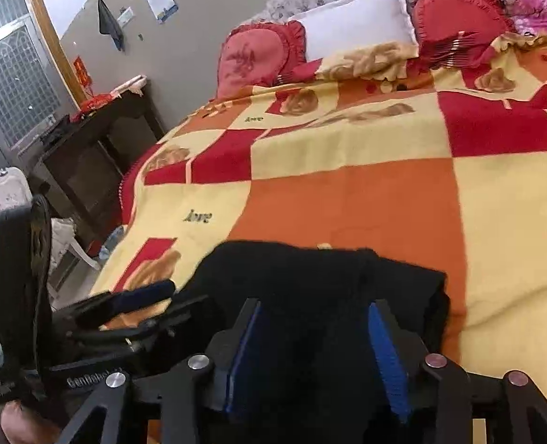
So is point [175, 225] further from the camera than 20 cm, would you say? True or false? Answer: true
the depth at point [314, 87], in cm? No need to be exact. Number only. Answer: 74
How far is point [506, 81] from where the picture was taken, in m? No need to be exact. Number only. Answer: 0.45
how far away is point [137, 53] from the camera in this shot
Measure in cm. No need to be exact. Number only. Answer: 154
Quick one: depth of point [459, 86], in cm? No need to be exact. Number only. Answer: 53
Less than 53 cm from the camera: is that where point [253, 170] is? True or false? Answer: true
